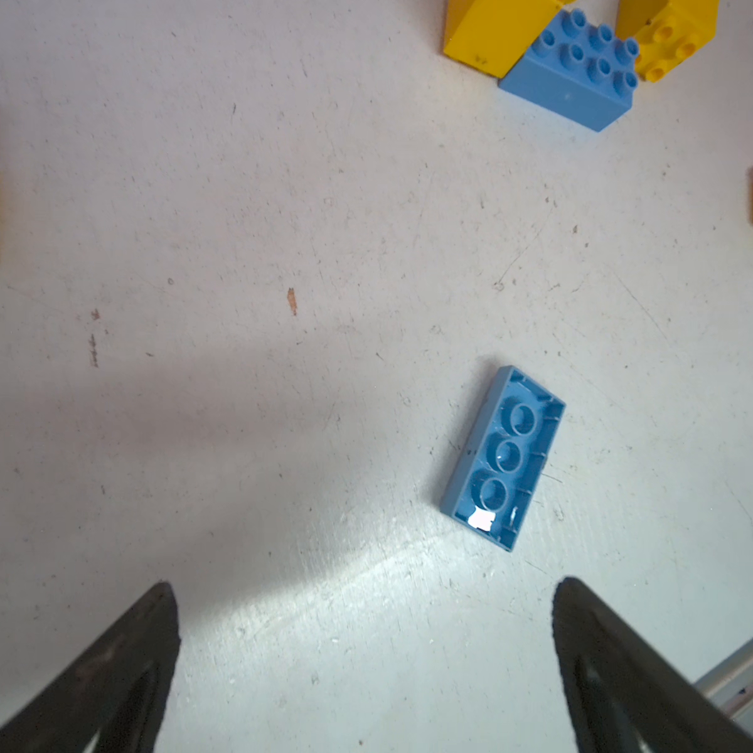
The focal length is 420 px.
Moving 0.2 m along the pointing direction, do the gripper's fingertips undershoot the studded blue brick located at (576, 71)? Reply YES or NO.
NO
Which way — right or left — should the gripper move to back off from the studded blue brick located at (576, 71)?
left
From the square yellow brick located at (492, 29), is the gripper toward the left or right edge of the image?
left
